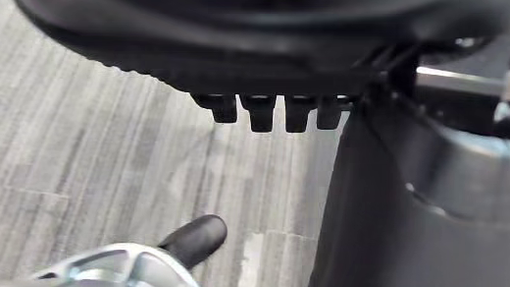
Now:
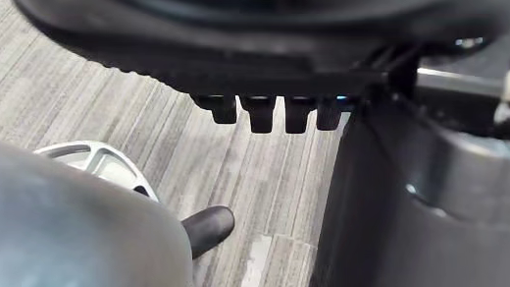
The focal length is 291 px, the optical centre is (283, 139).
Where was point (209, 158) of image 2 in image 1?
[189, 161]
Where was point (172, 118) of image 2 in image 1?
[144, 123]
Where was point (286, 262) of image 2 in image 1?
[281, 257]
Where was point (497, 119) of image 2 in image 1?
on the gripper
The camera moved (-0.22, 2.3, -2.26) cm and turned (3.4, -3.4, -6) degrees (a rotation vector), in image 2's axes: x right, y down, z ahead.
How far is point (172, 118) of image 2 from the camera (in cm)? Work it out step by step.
Same point in image 1: (144, 123)
Lens distortion: small
Without the rotation = (144, 123) rotated by (-3.4, 3.4, 6) degrees = (166, 127)
Shift in y = 127 - 118 = 9 px, too small to triangulate
Depth by eye ~ 66.5 cm
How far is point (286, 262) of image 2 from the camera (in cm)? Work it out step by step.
Same point in image 1: (281, 257)
Lens distortion: small
Without the rotation = (281, 257) rotated by (-3.4, 3.4, 6) degrees = (285, 278)
Shift in y = 278 - 262 = 16 px
Pixels from centre = 278 - 139 = 139 px
Depth = (focal length * move down - pixels from centre * move ahead) / shift = (291 * 2.3 - 139 * (-2.26)) / 16 = (669.3 - (-314.14)) / 16 = 983.44 / 16 = 61.5 cm
